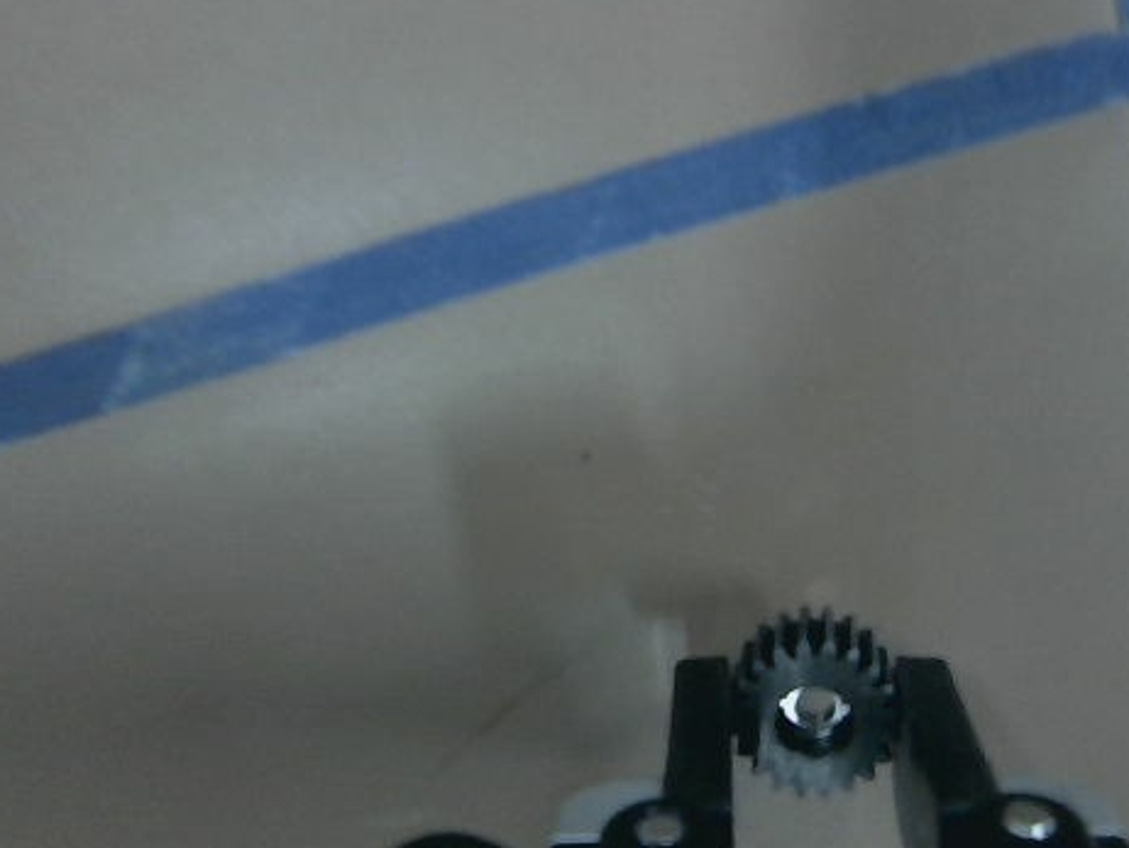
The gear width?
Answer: Approximately 19 mm.
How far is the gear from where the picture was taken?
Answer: Maybe 143 mm.
